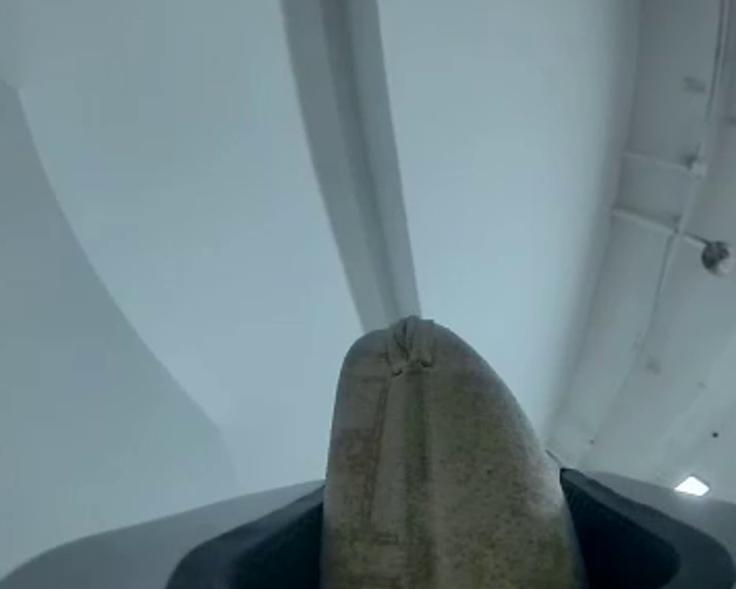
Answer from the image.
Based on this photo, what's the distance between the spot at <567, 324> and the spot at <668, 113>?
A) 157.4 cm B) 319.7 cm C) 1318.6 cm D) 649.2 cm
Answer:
A
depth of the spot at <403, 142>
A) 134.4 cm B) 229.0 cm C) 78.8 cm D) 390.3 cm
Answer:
C
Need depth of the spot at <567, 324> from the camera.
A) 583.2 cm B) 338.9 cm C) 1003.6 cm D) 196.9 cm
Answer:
D
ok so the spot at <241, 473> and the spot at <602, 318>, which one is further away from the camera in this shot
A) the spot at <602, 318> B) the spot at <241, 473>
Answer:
A
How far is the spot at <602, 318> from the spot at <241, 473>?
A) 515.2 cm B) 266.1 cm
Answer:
B
